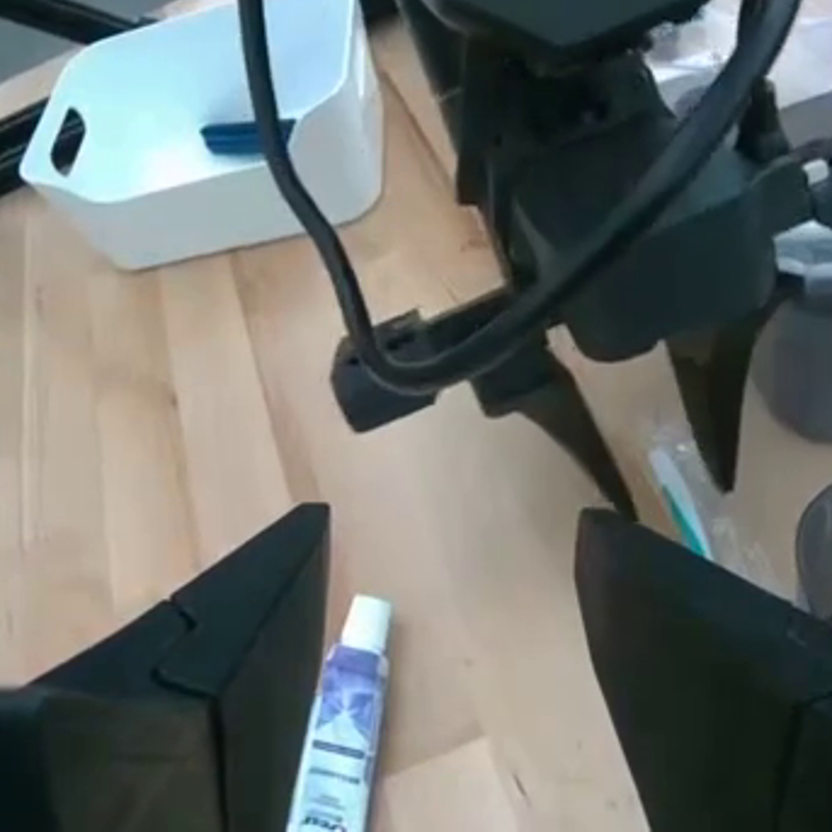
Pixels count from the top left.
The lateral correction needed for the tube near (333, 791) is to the left.
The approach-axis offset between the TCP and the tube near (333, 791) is 11.1 cm.
